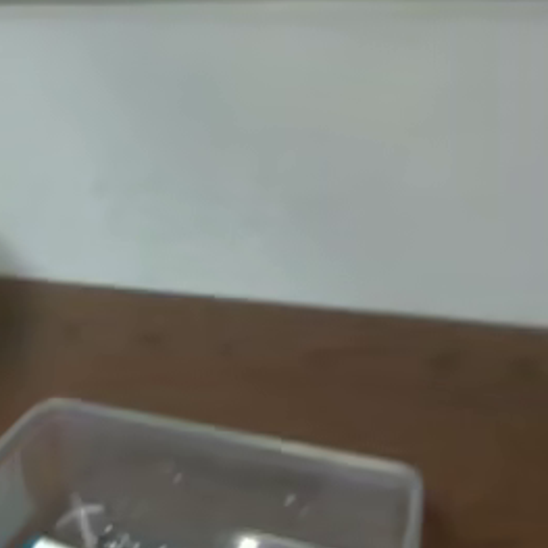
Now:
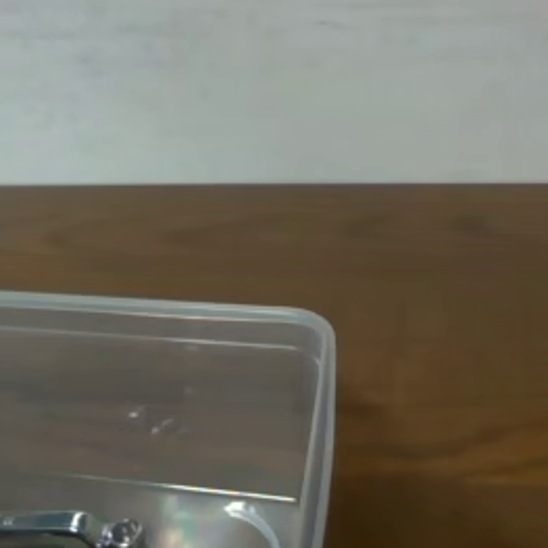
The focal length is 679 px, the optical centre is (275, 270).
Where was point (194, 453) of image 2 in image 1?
[328, 531]
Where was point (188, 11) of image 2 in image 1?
[327, 192]
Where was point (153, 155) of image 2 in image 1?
[290, 283]
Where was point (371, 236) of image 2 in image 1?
[449, 369]
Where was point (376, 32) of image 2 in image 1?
[464, 217]
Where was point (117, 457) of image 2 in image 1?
[280, 527]
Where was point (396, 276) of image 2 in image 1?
[464, 407]
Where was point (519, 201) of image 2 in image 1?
out of view
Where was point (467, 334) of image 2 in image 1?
[509, 461]
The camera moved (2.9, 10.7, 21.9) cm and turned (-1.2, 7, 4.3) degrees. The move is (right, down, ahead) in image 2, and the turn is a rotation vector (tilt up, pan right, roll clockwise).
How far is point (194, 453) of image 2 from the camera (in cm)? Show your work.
Same point in image 1: (328, 531)
Lens distortion: small
Without the rotation = (328, 531) rotated by (1.2, -7, -4.3) degrees = (264, 512)
Parallax in x = 264 - 194 = 70 px
Pixels from centre = 264 - 275 = -11 px
Depth = (focal length * move right - pixels from centre * move ahead) / parallax = (679 * 2.9 - (-11) * 21.9) / 70 = (1969.1 - (-240.9)) / 70 = 2210 / 70 = 31.6 cm
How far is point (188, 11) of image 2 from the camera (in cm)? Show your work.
Same point in image 1: (327, 192)
Lens distortion: small
Without the rotation = (327, 192) rotated by (1.2, -7, -4.3) degrees = (237, 177)
Parallax in y = 177 - 11 = 166 px
Pixels from centre = 177 - 270 = -93 px
Depth = (focal length * move down - pixels from centre * move ahead) / parallax = (679 * 10.7 - (-93) * 21.9) / 166 = (7265.3 - (-2036.7)) / 166 = 9302 / 166 = 56.0 cm
